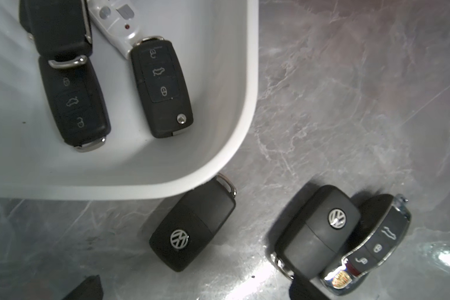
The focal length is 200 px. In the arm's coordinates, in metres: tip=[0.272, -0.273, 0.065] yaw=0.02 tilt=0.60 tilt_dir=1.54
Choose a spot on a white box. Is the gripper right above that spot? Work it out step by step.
White box: pixel (250, 88)
Where the gripper would land: (197, 261)
Gap right in the picture ≈ 0.023 m
Gap up in the picture ≈ 0.086 m
Picture right, in the arm's axes = (cos(yaw), sin(yaw)) = (cos(0.02), sin(0.02)) = (1.000, 0.020)
Picture up, in the arm's axes = (-sin(yaw), cos(yaw)) = (-0.020, 1.000)
Move = gap right · picture right + gap up · picture up = 0.023 · (1.000, 0.020) + 0.086 · (-0.020, 1.000) = (0.021, 0.086) m
Target = tip + move = (0.272, -0.273) + (0.021, 0.086) = (0.293, -0.187) m
Distance to move = √(0.021² + 0.086²) = 0.089 m
Lined up (within 0.02 m)? 0.089 ≥ 0.02, so no
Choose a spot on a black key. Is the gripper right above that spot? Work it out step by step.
Black key: pixel (192, 231)
Where the gripper would land: (197, 261)
Gap right in the picture ≈ -0.005 m
Gap up in the picture ≈ 0.019 m
Picture right, in the arm's axes = (cos(yaw), sin(yaw)) = (cos(0.02), sin(0.02)) = (1.000, 0.020)
Picture up, in the arm's axes = (-sin(yaw), cos(yaw)) = (-0.020, 1.000)
Move = gap right · picture right + gap up · picture up = -0.005 · (1.000, 0.020) + 0.019 · (-0.020, 1.000) = (-0.005, 0.019) m
Target = tip + move = (0.272, -0.273) + (-0.005, 0.019) = (0.267, -0.254) m
Distance to move = √((-0.005)² + 0.019²) = 0.01965 m
Lined up (within 0.02 m)? 0.01965 < 0.02, so yes
